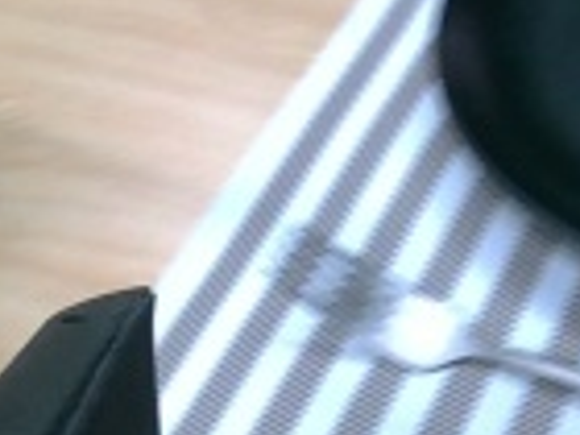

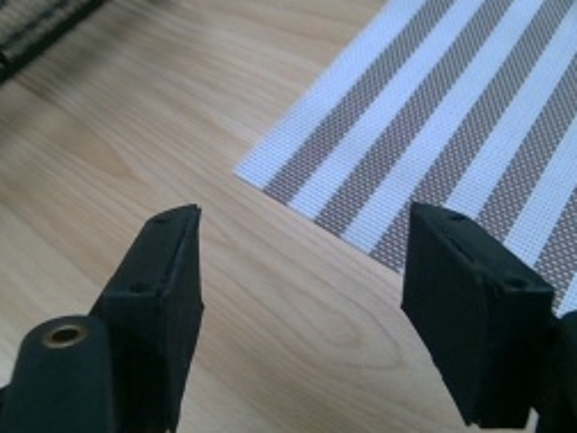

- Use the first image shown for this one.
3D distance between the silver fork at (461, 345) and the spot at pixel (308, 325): 4.9 cm.
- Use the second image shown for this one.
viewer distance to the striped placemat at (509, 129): 19.2 cm.
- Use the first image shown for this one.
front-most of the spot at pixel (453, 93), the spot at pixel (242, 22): The spot at pixel (453, 93).
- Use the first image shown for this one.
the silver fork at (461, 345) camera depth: 25.9 cm.
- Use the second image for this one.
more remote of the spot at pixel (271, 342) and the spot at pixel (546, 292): The spot at pixel (271, 342).
